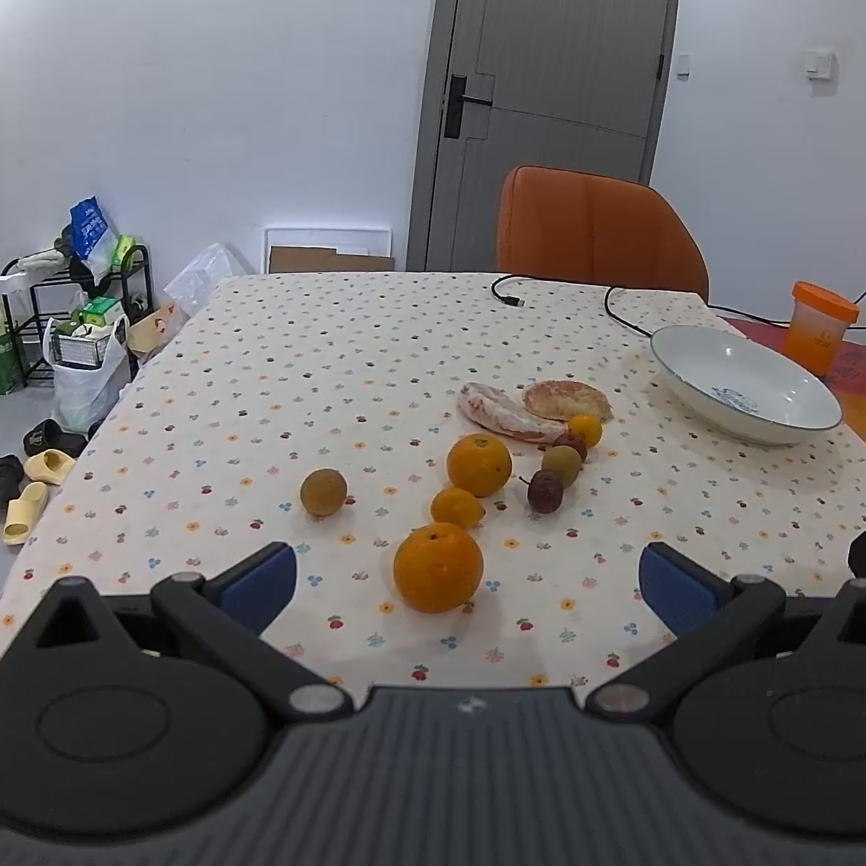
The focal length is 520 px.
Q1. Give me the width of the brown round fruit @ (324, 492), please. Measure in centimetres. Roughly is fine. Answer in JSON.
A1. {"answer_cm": 3}

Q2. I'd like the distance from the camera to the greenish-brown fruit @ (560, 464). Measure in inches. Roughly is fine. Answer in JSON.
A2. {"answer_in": 13}

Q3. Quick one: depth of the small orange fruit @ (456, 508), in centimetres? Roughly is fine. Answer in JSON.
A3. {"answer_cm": 28}

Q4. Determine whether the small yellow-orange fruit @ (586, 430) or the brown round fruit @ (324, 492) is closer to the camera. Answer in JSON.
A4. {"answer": "brown round fruit"}

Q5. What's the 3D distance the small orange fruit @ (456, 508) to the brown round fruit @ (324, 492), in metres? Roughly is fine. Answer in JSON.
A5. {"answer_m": 0.07}

